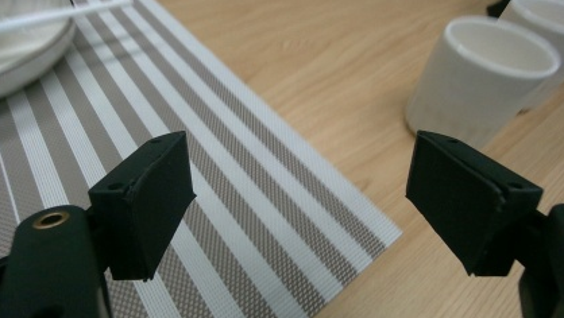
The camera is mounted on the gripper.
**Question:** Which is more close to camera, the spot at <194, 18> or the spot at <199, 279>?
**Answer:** the spot at <199, 279>

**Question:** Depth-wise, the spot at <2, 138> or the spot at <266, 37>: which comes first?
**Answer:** the spot at <2, 138>

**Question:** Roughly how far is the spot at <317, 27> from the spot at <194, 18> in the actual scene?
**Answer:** 127mm

